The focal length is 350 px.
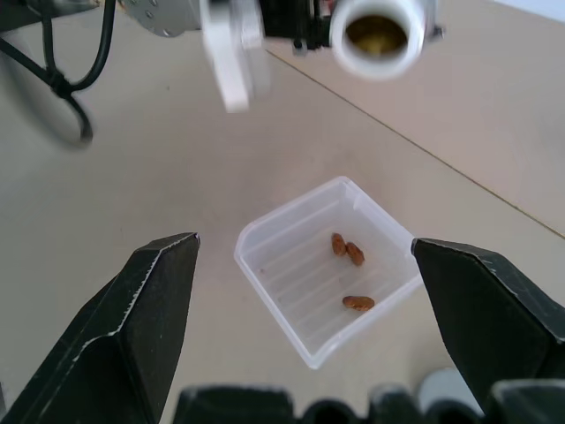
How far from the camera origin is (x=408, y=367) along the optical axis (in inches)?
9.04

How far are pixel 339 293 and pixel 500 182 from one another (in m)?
0.20

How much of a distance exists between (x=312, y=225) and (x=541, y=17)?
1.853 feet

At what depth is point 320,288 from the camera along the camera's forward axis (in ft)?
0.89

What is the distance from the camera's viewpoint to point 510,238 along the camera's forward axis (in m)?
0.29

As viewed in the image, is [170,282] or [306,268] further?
[306,268]

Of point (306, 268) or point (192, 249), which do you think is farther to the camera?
point (306, 268)

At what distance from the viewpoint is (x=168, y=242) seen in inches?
3.34

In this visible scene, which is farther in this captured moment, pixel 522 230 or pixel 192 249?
pixel 522 230

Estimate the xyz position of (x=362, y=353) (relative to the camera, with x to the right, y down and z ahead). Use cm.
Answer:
(5.8, 9.7, 23.6)

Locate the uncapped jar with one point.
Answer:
(380,30)

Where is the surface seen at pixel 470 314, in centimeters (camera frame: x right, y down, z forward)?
(4.2, 2.3, 7.6)

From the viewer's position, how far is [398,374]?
0.743 ft

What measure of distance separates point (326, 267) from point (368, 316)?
0.201ft

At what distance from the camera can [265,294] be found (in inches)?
9.89

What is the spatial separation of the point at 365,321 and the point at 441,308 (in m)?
0.15

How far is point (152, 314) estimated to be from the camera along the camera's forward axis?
0.07 meters

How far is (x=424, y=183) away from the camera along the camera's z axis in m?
0.34
